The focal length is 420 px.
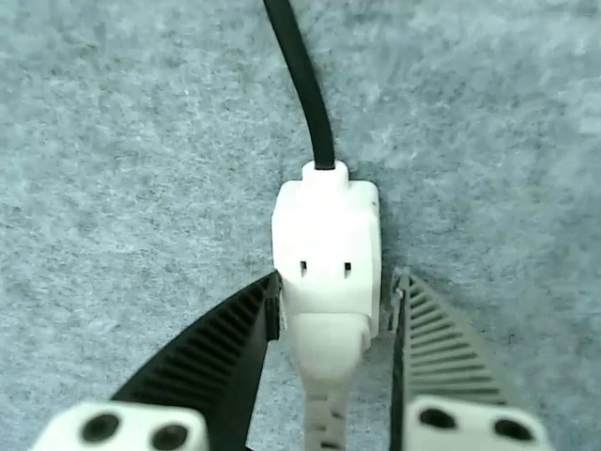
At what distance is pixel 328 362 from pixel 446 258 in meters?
0.048

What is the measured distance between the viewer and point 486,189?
0.372 ft

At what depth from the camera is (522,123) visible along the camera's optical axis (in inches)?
4.00

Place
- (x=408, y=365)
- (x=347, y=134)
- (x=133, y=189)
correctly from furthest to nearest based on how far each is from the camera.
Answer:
(x=133, y=189) → (x=347, y=134) → (x=408, y=365)

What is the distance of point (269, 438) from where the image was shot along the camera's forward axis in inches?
9.02

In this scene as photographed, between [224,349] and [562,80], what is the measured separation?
0.320 feet

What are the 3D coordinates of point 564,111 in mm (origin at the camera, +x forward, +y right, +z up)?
(99, 61, 26)

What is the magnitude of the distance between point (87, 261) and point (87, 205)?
0.027 metres

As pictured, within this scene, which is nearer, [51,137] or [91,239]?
[51,137]

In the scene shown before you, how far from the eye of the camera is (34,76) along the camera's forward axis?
110 millimetres

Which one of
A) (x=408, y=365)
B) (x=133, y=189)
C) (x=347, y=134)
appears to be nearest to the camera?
(x=408, y=365)

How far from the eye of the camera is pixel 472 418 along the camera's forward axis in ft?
0.244

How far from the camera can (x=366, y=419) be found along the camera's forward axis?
20.2cm

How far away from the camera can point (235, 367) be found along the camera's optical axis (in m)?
0.094

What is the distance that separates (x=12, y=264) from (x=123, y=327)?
48mm

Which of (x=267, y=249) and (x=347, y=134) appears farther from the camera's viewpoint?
(x=267, y=249)

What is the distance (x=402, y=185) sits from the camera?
0.117 meters

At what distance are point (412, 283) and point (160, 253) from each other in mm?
84

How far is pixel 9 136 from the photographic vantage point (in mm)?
123

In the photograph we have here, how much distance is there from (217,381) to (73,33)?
88mm

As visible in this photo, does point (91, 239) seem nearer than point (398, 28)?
No

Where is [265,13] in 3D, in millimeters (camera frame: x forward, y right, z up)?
(94, -8, 47)

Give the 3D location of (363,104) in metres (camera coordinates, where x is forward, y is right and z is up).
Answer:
(0.104, 0.016, 0.029)
